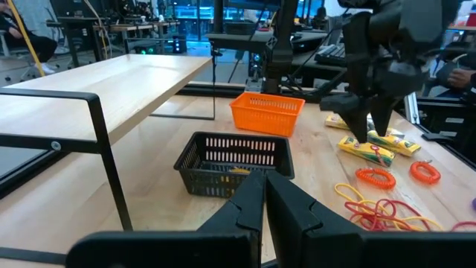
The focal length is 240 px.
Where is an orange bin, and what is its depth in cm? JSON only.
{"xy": [266, 112], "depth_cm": 51.8}
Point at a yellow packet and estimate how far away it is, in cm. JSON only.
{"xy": [367, 151], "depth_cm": 44.5}
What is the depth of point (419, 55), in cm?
31.5
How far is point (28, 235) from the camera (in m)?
0.280
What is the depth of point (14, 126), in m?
0.201
